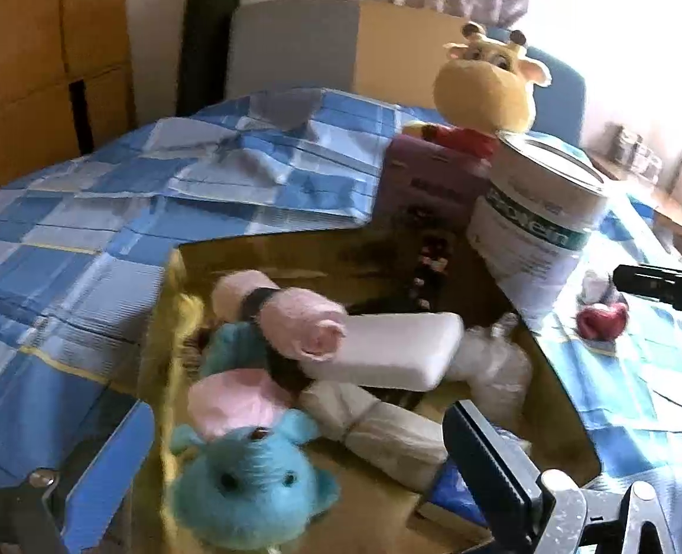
purple box position in the image: x=431, y=179
3D distance between the blue plush toy at x=248, y=492 and the spot at x=20, y=453: 19.2 centimeters
camera range to the spot at x=463, y=342: 25.2 centimeters
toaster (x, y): no toaster visible
the large white tin distance from lens: 27.0 centimeters
the spot at x=487, y=235 distance to camera: 31.3 centimeters
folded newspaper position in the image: folded newspaper not found
can see the pink rolled towel: yes
